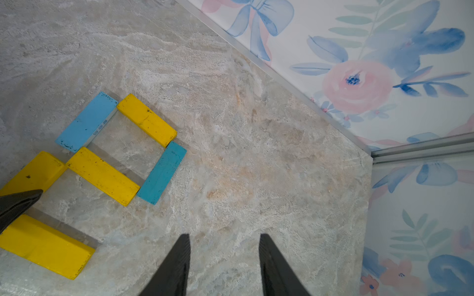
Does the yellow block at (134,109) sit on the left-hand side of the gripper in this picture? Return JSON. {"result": true}
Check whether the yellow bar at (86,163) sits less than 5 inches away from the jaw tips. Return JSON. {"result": false}
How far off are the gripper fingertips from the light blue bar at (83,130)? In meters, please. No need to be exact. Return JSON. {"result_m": 0.25}
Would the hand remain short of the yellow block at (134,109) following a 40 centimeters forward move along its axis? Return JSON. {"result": false}
